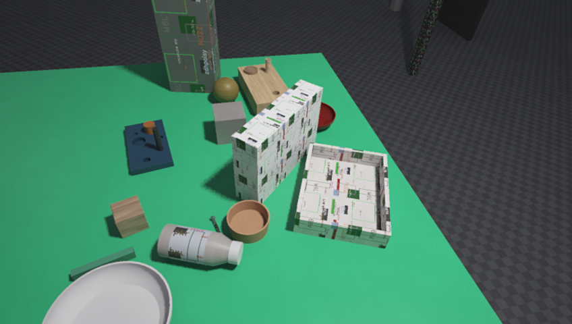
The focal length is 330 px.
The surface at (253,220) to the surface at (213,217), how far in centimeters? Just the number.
6.1

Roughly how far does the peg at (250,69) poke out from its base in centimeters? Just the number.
0.6

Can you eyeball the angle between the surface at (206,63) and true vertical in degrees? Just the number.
0

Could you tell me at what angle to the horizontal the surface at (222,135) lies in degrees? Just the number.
90

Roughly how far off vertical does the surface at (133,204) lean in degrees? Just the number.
90

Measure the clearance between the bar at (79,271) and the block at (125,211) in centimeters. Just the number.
2.9

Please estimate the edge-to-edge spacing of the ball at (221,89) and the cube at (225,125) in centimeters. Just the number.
6.1

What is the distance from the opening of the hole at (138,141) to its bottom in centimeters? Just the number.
0.8

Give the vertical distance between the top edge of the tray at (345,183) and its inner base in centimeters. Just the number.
2.8

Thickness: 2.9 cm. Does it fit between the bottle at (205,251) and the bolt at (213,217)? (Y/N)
N.

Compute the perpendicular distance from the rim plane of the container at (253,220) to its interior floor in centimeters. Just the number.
1.9

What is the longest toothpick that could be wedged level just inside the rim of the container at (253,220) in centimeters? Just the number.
5.9

